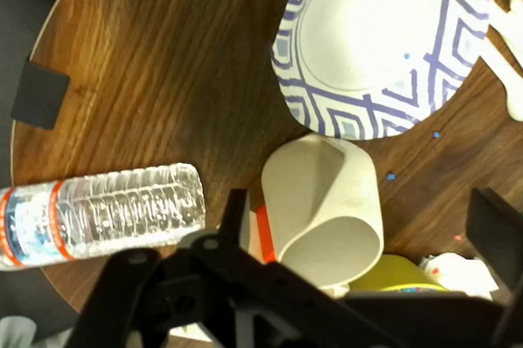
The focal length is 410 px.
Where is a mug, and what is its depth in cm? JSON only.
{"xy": [309, 197], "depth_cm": 28.3}
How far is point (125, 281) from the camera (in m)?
0.10
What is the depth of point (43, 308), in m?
1.08
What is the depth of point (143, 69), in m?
0.29
